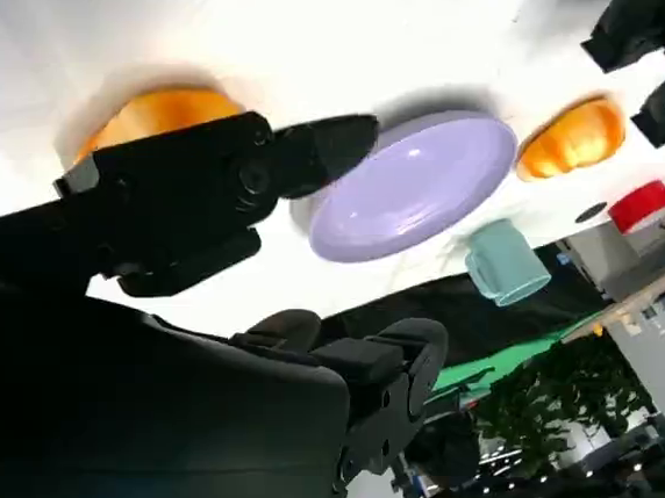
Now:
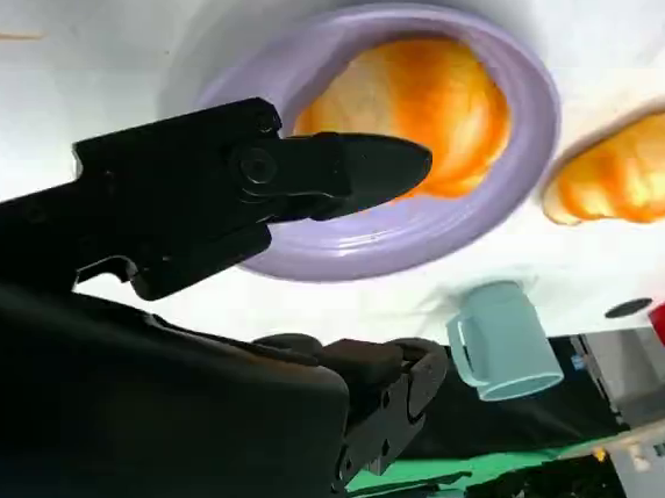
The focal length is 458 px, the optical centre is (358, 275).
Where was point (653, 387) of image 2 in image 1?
[635, 260]
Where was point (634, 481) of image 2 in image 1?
[630, 346]
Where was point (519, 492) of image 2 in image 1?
[534, 381]
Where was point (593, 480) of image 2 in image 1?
[597, 354]
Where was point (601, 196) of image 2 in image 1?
[551, 164]
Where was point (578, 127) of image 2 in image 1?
[529, 127]
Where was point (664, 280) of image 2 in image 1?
[611, 188]
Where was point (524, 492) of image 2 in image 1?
[539, 380]
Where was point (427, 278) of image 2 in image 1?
[445, 232]
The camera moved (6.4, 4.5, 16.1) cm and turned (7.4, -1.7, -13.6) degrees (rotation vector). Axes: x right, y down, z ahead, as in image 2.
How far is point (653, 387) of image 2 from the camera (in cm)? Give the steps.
In image 1: (635, 260)
Lens distortion: small
Without the rotation = (635, 260) rotated by (-7.4, 1.7, 13.6) degrees = (646, 389)
Parallax in x = 646 − 653 = -7 px, too small to triangulate
Depth ≈ 181.6 cm
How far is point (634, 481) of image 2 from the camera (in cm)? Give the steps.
In image 1: (630, 346)
Lens distortion: small
Without the rotation = (630, 346) rotated by (-7.4, 1.7, 13.6) degrees = (627, 478)
Parallax in x = 627 − 634 = -7 px, too small to triangulate
Depth ≈ 215.7 cm
